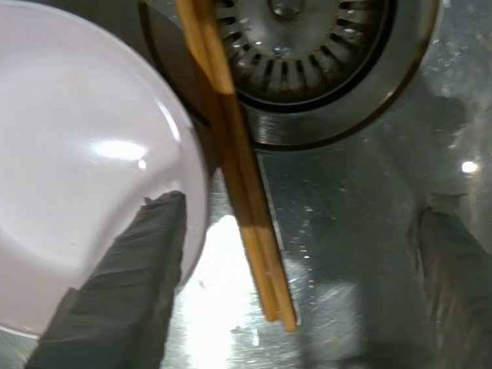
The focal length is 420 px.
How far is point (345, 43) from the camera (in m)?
0.177
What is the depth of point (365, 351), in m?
0.228
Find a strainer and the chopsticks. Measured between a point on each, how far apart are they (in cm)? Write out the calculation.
Strainer: at (309, 60), depth: about 18.0 cm
Chopsticks: at (237, 177), depth: about 18.8 cm
Offset in the image plane: about 5.8 cm
Depth offset = 18.8 - 18.0 = 0.8 cm
Distance = sqrt(offset in the image plane^2 + depth offset^2) = sqrt(5.8^2 + 0.8^2) = 5.9 cm
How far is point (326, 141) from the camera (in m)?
0.190
